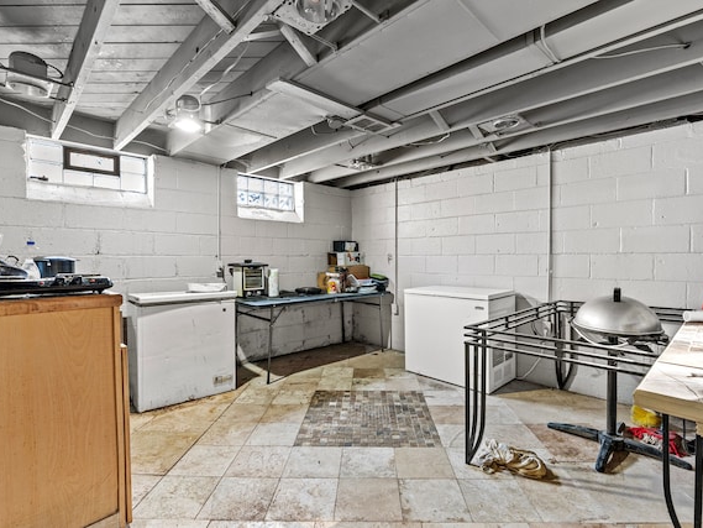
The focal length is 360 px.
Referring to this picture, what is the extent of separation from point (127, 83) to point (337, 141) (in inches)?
60.9

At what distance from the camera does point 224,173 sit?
3.93 metres

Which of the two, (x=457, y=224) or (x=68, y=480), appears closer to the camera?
(x=68, y=480)

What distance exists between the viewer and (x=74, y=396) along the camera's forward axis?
53.7 inches

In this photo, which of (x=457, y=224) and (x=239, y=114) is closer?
(x=239, y=114)

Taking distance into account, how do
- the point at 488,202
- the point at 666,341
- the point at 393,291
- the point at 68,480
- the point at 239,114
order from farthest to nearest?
1. the point at 393,291
2. the point at 488,202
3. the point at 239,114
4. the point at 666,341
5. the point at 68,480

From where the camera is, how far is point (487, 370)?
3149mm

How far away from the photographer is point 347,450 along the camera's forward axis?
2288 mm

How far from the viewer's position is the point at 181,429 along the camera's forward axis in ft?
8.57

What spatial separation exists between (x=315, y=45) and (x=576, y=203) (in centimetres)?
260

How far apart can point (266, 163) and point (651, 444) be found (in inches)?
154

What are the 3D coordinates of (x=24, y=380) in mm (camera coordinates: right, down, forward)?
(-1125, 399, 1256)

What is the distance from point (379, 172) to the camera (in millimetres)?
4450

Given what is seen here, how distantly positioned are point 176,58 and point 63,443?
1.98 m

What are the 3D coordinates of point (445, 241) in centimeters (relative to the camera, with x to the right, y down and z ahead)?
(108, -26, 409)

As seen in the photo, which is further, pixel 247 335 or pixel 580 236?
pixel 247 335

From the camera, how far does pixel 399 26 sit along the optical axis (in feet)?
5.06

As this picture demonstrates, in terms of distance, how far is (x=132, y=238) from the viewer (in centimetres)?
335

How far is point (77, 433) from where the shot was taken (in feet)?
4.51

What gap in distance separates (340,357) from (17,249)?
10.3ft

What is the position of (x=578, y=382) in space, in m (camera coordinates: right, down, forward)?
(2.03, 1.06, 3.14)

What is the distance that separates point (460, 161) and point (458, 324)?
66.5 inches

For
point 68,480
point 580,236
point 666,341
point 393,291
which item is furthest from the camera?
point 393,291
